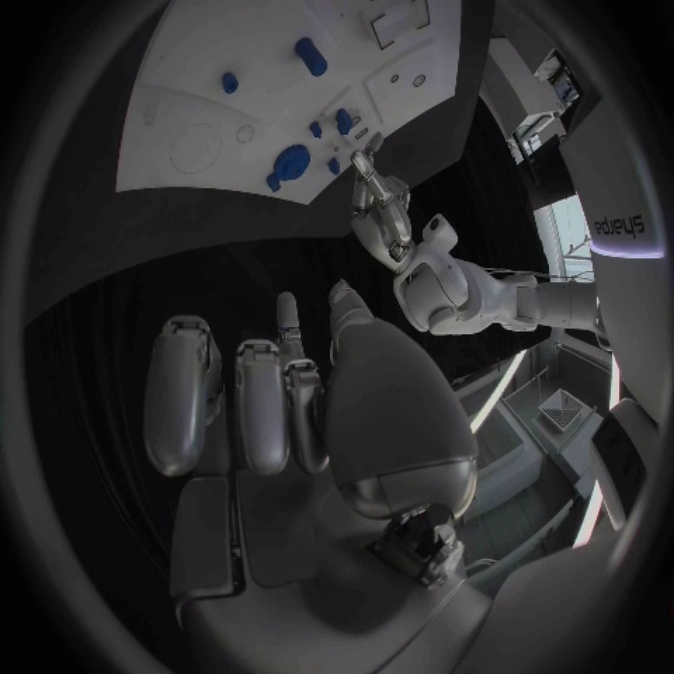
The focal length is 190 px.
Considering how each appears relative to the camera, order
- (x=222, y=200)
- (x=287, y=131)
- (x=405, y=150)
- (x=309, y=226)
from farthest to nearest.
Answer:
1. (x=309, y=226)
2. (x=405, y=150)
3. (x=222, y=200)
4. (x=287, y=131)

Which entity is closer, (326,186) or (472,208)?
(326,186)

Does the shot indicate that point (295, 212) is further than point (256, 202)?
Yes

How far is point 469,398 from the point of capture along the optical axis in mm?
2139

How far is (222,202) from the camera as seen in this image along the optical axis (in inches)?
10.08

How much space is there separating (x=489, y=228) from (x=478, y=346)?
720 millimetres

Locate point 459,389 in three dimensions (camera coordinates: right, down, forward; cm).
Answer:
(182.8, 61.1, 229.8)

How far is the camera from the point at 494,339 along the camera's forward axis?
3.537 feet

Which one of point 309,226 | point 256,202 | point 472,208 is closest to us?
point 256,202

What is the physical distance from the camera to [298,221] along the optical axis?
0.486 meters

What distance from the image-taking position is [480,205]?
999 millimetres

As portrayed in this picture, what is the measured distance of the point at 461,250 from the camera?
3.780 feet

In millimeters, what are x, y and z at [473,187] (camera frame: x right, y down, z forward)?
(1029, -867, 975)

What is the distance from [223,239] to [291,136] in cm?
23.7

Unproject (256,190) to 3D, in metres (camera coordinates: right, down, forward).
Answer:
(-0.132, -0.204, 0.276)

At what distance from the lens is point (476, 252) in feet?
3.685

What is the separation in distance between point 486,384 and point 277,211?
2929 mm

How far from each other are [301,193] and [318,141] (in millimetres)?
129

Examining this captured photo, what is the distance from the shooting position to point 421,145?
1.163ft

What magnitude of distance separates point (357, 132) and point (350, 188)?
0.212 meters

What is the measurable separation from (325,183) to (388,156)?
169 millimetres

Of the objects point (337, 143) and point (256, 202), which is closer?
point (337, 143)

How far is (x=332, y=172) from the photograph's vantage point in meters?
0.308
